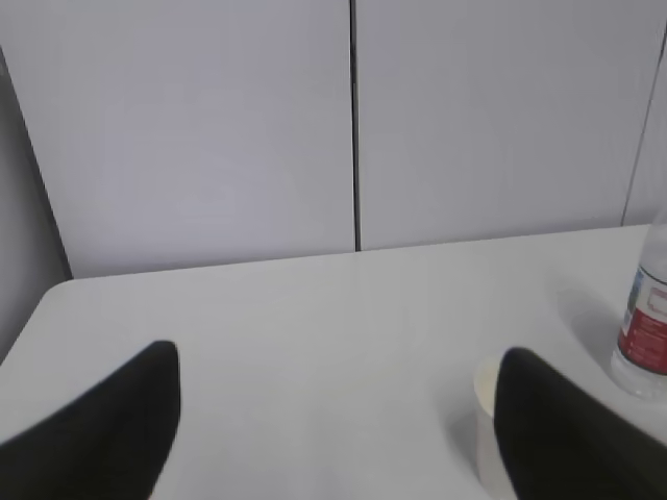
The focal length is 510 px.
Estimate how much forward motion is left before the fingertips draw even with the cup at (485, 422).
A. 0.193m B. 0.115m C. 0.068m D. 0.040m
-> A.
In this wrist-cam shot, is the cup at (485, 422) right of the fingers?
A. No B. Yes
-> B.
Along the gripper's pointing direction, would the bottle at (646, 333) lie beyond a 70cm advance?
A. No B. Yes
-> A.
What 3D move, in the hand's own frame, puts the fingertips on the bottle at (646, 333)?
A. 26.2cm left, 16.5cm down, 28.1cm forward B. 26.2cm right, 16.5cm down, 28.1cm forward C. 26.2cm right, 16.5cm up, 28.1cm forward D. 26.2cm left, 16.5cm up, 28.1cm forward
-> B.
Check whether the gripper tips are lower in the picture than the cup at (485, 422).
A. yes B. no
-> B.
